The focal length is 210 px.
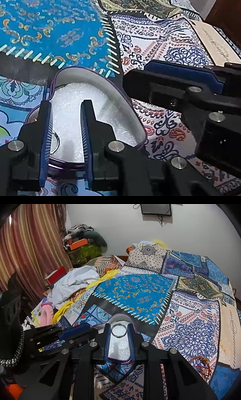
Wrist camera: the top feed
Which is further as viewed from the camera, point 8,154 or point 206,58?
point 206,58

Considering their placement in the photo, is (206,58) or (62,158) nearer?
(62,158)

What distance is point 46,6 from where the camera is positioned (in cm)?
27.8

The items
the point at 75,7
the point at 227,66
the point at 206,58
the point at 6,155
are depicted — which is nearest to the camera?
the point at 6,155

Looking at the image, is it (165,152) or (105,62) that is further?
(105,62)

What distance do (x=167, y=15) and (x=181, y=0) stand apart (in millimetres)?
352

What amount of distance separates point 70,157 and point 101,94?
72 mm

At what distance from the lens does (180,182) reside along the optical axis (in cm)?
7.0

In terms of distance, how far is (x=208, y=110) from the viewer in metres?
0.087

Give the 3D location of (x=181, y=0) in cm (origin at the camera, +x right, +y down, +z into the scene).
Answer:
(24.9, -35.0, 69.6)

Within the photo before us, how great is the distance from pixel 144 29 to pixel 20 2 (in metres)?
0.210

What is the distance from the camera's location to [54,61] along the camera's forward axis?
0.722ft

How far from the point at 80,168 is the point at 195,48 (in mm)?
246

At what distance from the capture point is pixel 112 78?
253mm

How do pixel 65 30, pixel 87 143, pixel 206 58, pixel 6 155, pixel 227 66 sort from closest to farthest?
pixel 6 155, pixel 87 143, pixel 227 66, pixel 65 30, pixel 206 58

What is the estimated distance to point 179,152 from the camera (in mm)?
177

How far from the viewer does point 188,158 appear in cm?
17.1

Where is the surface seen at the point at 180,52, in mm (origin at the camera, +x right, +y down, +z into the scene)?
(92, -63, 293)

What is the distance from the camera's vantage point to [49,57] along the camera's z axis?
21.8cm

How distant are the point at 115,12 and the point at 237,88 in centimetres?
28.5

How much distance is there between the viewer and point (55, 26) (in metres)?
0.259

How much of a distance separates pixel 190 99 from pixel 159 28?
28.9 centimetres

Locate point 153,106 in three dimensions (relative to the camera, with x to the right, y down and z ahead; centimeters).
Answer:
(3.9, 1.1, 24.1)
